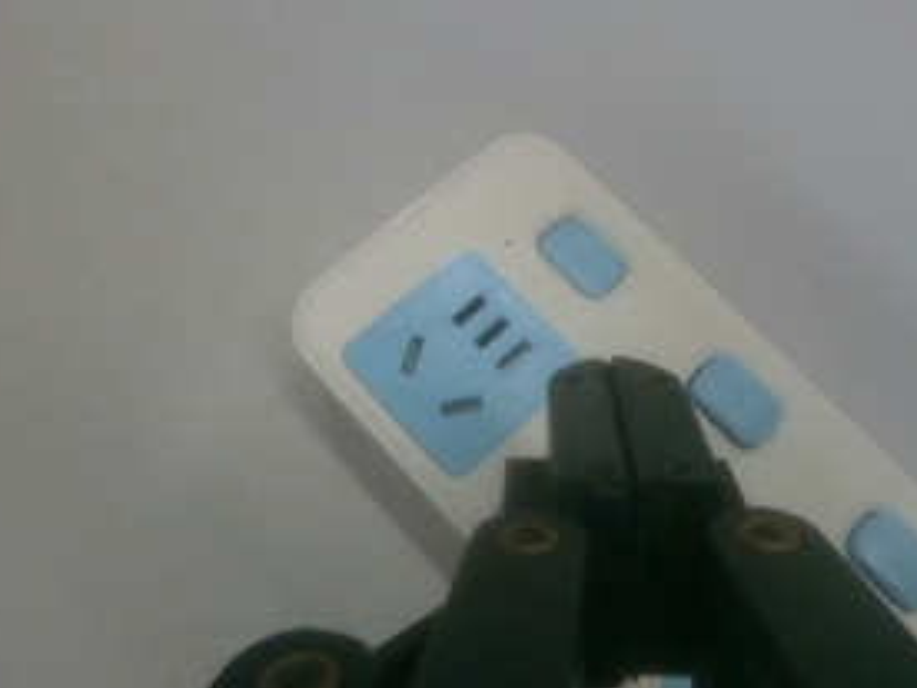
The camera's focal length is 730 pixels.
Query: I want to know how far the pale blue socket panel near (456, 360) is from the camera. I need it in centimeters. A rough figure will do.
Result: 14 cm
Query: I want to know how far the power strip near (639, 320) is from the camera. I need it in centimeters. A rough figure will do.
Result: 15 cm
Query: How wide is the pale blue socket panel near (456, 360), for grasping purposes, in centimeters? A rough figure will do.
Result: 3 cm
